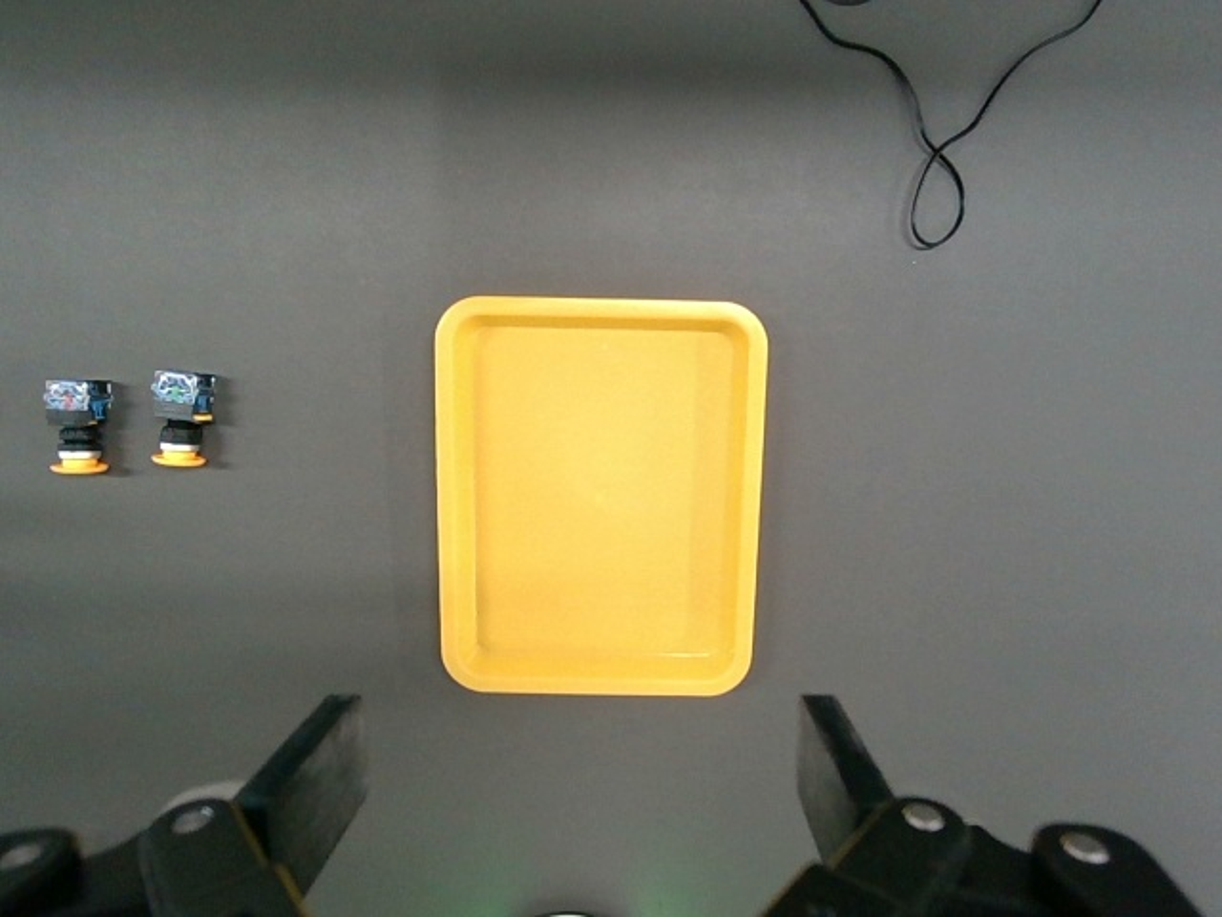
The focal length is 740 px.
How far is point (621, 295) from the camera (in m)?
0.613
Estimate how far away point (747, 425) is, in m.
0.604
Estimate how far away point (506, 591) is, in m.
0.652
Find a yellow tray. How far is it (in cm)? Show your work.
Position in the image: (604, 493)
Endpoints: (596, 695), (602, 299)
Size in pixels = sqrt((602 - 596)^2 + (695 - 299)^2) = 396 px
Actual size: about 33.7 cm
Distance = focal length * actual size / size in pixels = 740 * 33.7 / 396 = 63.0 cm
